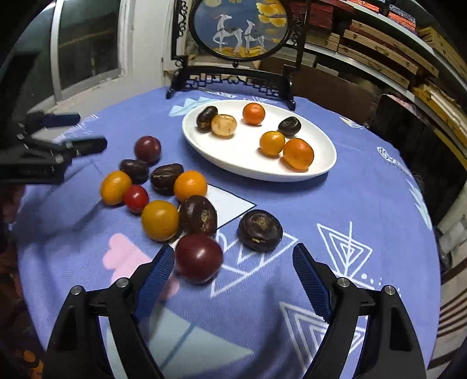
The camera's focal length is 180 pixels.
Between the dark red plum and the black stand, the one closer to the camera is the dark red plum.
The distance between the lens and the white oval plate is 191 mm.
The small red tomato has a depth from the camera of 161 mm.
